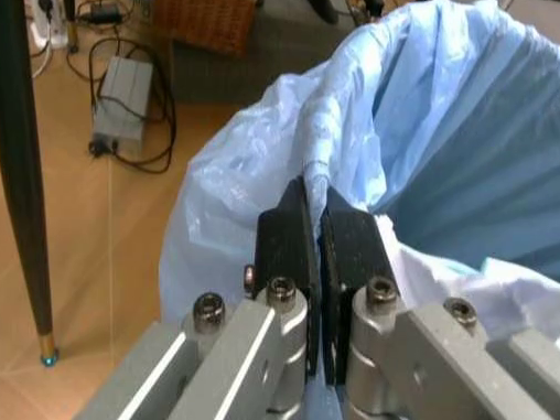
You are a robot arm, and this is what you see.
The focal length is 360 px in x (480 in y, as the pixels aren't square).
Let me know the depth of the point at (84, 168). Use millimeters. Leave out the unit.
981
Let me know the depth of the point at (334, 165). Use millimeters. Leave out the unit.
130
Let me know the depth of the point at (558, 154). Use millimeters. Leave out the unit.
196
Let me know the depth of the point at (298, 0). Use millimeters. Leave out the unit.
1431
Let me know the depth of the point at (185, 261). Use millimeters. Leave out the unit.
157
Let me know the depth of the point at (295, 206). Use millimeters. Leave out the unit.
112
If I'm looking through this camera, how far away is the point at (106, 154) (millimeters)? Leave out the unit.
1017
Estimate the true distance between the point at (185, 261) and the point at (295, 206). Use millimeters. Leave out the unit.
68
